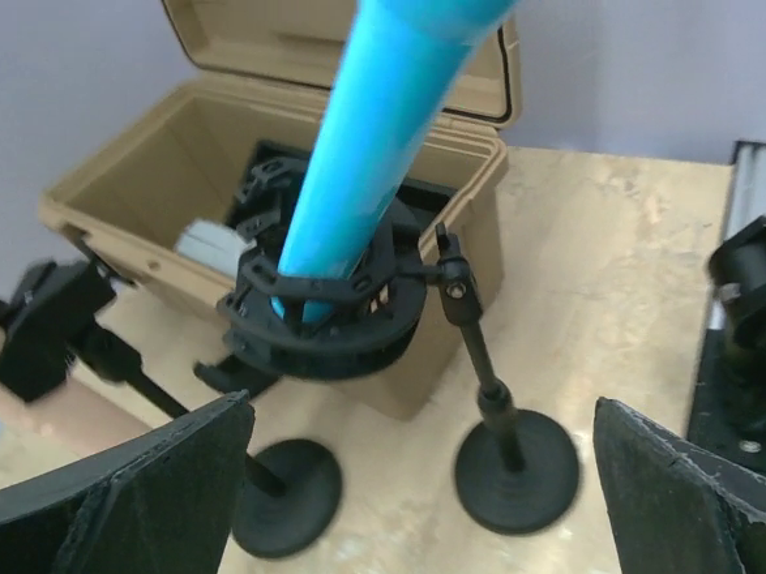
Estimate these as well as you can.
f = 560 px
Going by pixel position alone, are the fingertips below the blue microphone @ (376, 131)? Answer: Yes.
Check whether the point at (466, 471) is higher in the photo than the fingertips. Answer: No.
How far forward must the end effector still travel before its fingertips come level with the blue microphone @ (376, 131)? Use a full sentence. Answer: In the gripper's forward direction, the gap from the tips to the blue microphone @ (376, 131) measures 8.1 cm.
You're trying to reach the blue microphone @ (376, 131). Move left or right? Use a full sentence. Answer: The blue microphone @ (376, 131) is positioned to the gripper's left.
